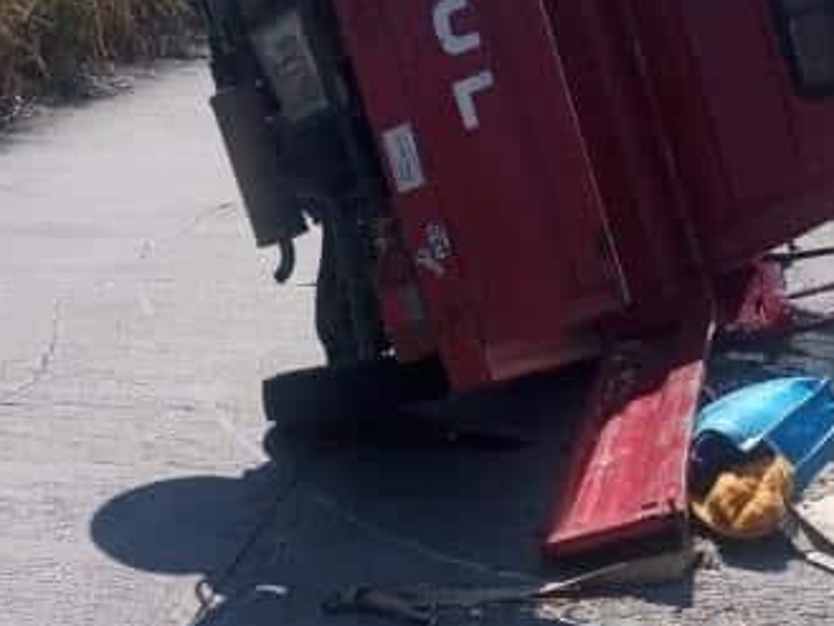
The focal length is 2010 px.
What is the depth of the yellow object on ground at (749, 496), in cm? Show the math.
Edges: (693, 497), (793, 496)
Actual size: about 24.8 cm
Apparent size = sqrt((793 - 693)^2 + (497 - 496)^2) = 100 px
Distance = focal length * actual size / apparent size = 2010 * 24.8 / 100 = 498.5 cm
